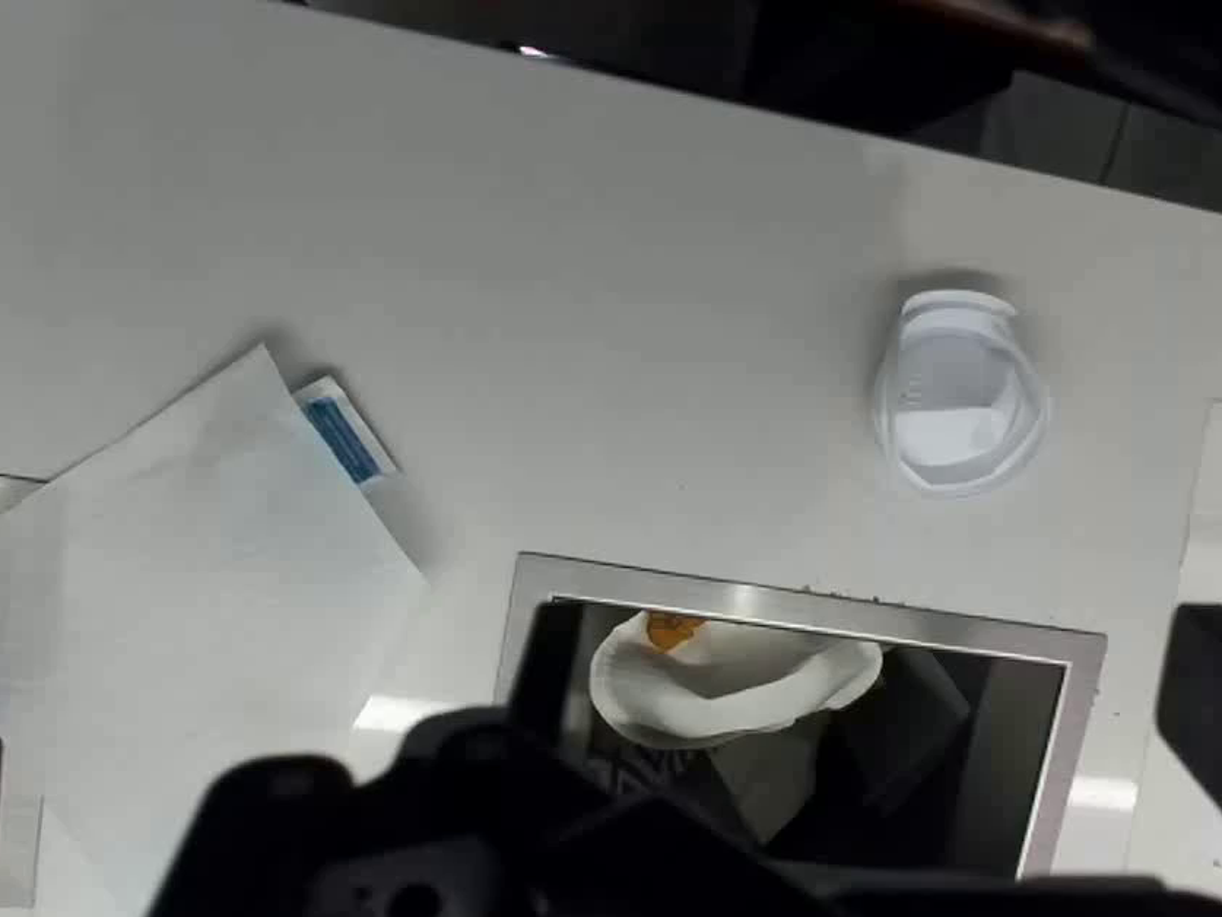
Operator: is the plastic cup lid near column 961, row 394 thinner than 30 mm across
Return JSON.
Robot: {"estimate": false}
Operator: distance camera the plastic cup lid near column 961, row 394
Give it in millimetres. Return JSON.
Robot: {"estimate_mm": 478}
